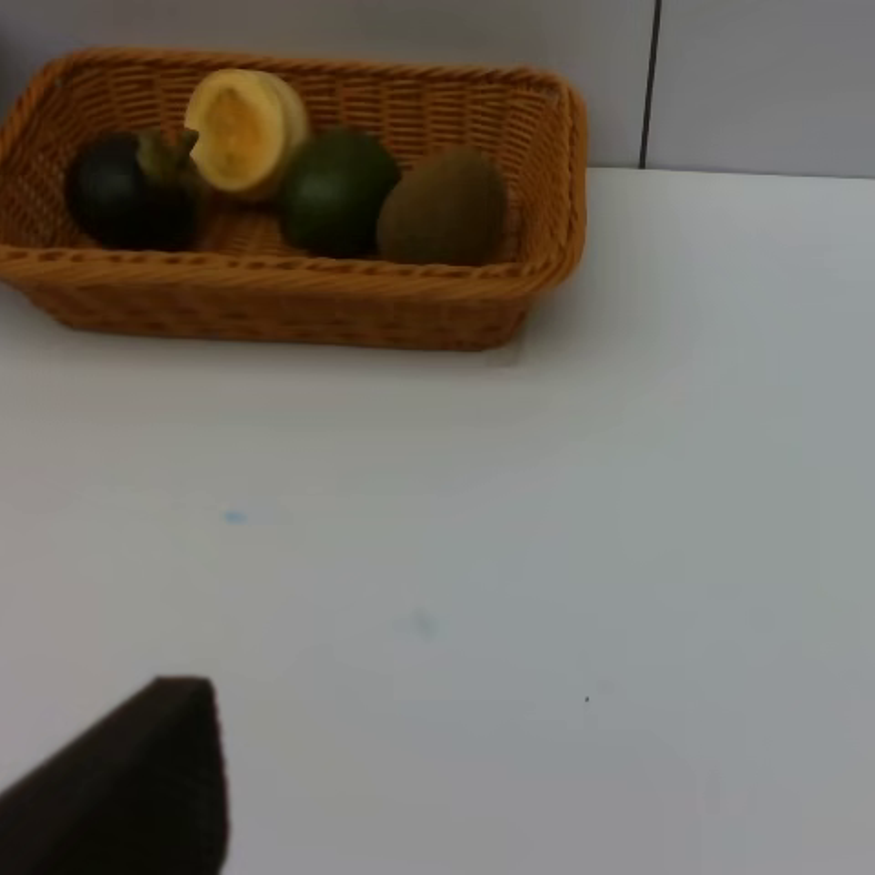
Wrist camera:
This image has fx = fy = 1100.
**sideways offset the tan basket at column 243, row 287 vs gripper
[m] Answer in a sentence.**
To be in line with the tan basket, the fingertips should slide 0.145 m to the left.

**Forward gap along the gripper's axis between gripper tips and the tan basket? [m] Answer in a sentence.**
In the gripper's forward direction, the gap from the tips to the tan basket measures 0.373 m.

